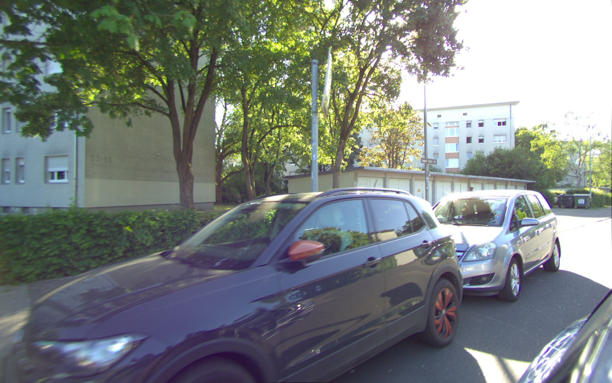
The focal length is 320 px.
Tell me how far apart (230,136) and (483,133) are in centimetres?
4778

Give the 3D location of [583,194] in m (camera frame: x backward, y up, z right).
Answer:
(-31.53, -0.60, 28.05)

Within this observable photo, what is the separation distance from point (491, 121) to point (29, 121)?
60.2 m

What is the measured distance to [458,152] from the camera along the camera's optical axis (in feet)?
182

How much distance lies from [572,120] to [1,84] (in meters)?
70.0

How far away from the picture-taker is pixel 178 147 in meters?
13.2

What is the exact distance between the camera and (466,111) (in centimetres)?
5509

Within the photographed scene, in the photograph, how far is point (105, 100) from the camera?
25.3 ft

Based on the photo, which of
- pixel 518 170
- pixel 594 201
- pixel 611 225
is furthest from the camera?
pixel 518 170

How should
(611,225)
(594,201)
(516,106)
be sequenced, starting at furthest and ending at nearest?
1. (516,106)
2. (594,201)
3. (611,225)

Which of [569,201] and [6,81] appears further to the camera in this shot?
[569,201]

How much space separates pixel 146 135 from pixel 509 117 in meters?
56.2

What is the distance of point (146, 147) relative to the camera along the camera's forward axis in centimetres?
1867

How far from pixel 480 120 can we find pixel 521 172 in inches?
835

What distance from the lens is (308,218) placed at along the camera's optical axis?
133 inches

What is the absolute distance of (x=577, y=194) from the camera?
31952 mm

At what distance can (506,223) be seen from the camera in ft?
15.8

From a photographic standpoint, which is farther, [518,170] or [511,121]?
[511,121]

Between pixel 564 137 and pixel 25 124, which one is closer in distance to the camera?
pixel 25 124

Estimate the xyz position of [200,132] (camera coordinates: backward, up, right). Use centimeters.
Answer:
(-2335, 392, -753)

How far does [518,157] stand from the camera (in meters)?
36.8

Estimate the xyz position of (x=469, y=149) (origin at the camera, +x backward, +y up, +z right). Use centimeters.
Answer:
(-5464, 634, 2904)

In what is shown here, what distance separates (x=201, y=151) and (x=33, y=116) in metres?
13.0
